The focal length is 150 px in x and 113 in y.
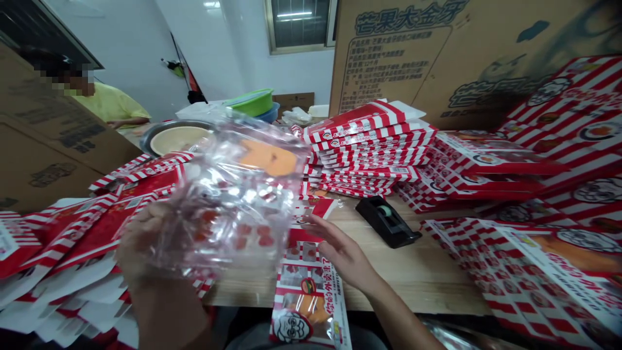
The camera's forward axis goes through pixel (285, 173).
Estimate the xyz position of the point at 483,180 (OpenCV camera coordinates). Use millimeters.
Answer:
(406, 19, 314)

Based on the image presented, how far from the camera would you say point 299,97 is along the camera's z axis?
1799 millimetres

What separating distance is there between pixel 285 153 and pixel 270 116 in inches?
28.97

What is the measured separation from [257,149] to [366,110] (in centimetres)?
30.5

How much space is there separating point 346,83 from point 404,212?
478 millimetres

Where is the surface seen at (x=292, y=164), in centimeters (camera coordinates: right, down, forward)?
(1.1, -1.8, 21.9)

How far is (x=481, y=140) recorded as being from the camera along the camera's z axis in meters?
0.349

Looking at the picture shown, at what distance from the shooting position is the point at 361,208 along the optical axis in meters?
0.438

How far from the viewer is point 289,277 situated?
0.315 metres

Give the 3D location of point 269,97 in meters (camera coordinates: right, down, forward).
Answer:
(-0.079, -0.518, 0.784)

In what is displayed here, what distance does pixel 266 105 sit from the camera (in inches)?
31.03

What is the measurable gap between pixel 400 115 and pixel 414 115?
2.4 cm

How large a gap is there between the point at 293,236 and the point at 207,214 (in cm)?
26.5

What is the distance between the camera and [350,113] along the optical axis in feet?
1.238

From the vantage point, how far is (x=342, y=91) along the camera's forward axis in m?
0.364

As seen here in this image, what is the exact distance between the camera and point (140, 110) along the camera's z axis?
119.8cm

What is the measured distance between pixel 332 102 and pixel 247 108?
1.628ft

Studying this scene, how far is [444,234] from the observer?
0.368 metres
